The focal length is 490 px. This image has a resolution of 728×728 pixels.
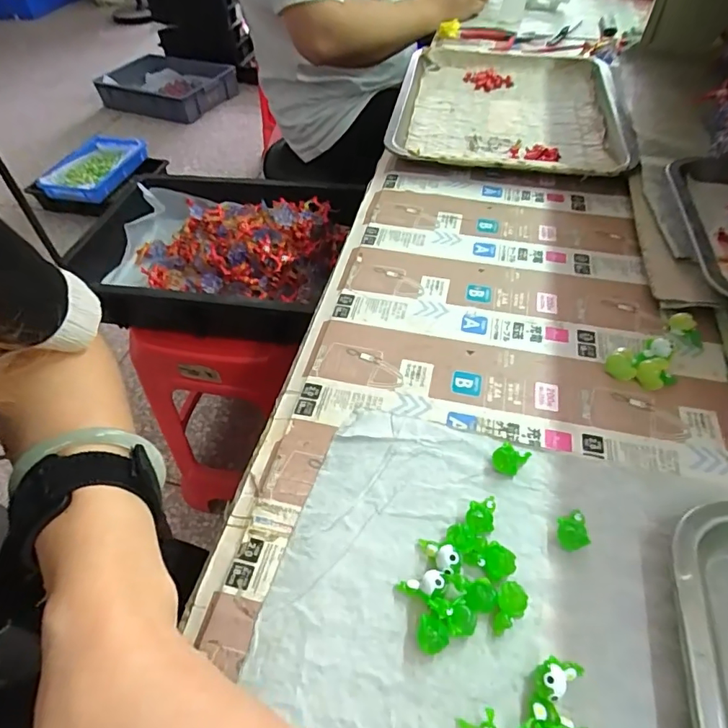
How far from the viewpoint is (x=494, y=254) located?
438mm

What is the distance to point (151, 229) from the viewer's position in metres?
0.945

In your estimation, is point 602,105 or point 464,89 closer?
point 602,105

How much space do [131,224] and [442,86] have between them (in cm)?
59.3

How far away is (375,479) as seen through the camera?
0.301 m

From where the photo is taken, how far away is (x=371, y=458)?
1.017 ft

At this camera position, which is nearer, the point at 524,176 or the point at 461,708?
the point at 461,708

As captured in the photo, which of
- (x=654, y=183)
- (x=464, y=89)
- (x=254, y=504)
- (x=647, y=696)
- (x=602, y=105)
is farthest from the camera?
(x=464, y=89)

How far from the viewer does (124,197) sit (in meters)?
0.904

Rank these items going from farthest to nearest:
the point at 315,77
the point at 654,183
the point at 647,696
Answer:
1. the point at 315,77
2. the point at 654,183
3. the point at 647,696

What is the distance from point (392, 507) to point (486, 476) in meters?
0.062

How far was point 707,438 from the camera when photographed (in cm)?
31.5

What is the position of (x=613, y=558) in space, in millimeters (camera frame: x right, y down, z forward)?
(137, 107, 268)

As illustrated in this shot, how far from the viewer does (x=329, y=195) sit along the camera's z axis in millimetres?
850

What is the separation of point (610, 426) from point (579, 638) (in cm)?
13.6

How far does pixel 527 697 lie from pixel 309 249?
2.160ft

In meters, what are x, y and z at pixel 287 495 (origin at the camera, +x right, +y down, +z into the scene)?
(-0.046, 0.080, 0.297)

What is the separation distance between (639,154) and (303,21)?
51.6 centimetres

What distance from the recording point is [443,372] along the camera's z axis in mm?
355

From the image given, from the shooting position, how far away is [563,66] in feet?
2.218

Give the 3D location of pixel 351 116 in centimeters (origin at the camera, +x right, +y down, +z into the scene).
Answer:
(-2.6, -50.1, 98.8)

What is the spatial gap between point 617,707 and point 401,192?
446 millimetres

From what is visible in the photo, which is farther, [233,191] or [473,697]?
[233,191]
